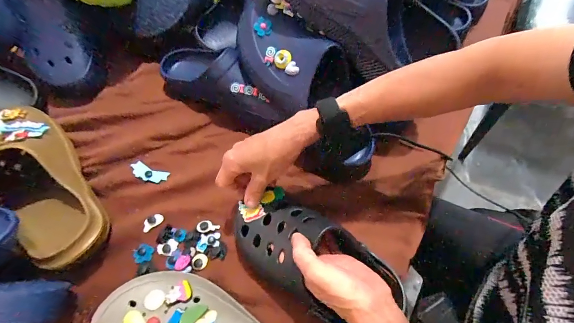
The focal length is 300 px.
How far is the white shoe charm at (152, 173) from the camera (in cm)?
47.9
